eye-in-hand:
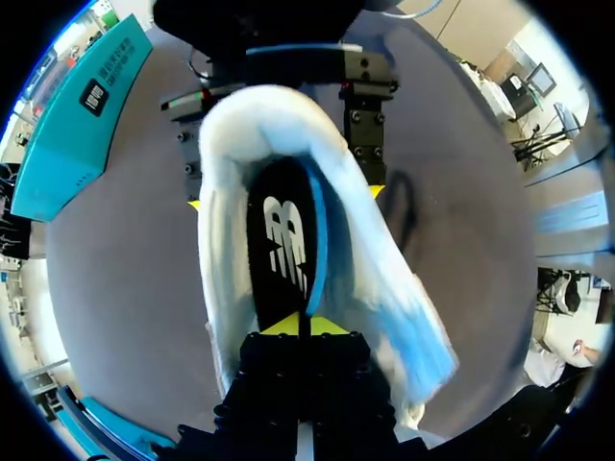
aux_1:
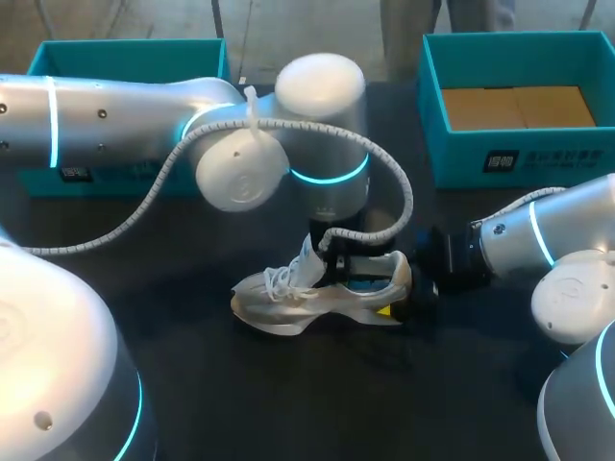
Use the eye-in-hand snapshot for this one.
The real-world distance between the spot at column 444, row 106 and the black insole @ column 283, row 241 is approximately 0.278 m.
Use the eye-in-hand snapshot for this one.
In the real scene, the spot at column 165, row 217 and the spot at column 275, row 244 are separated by 0.138 m, point to point.
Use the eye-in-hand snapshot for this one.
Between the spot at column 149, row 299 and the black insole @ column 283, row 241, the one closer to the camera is the black insole @ column 283, row 241.
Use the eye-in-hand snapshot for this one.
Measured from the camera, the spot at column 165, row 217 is 0.164 m away.
